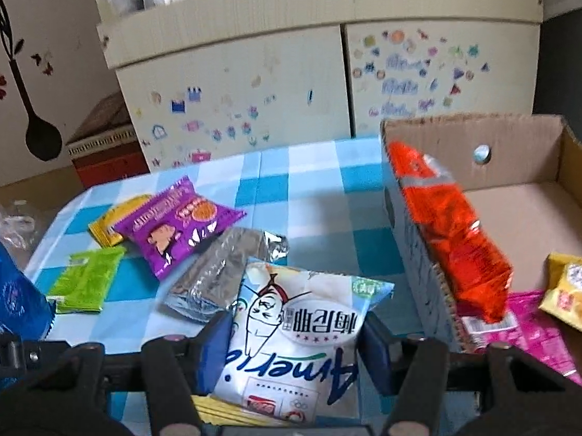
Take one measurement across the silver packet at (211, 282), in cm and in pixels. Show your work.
True size ≈ 8.9 cm
Edge pixels: (179, 312), (268, 232)
Apparent size = √((268 - 179)² + (312 - 232)²) = 120 px
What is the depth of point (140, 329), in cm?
27.4
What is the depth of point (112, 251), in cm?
34.4
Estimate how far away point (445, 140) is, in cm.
30.4
